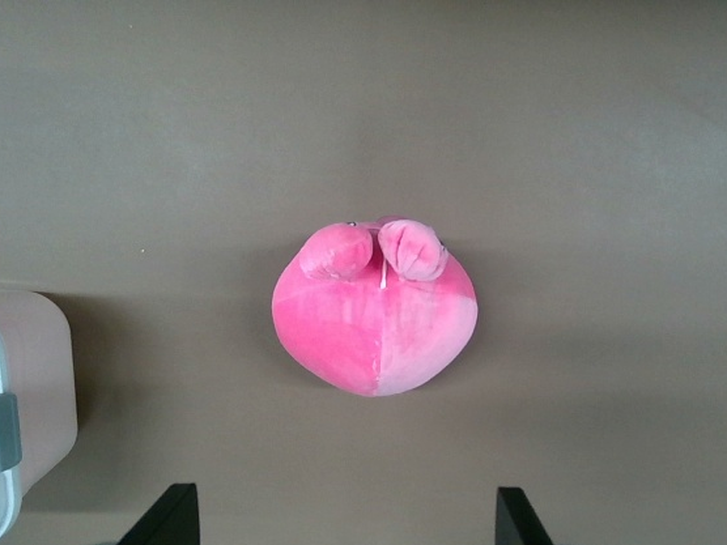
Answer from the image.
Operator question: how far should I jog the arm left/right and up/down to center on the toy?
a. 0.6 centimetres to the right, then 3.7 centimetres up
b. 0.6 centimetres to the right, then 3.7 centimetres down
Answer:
a
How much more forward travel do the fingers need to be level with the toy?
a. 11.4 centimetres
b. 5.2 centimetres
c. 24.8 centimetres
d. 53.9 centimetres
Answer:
c
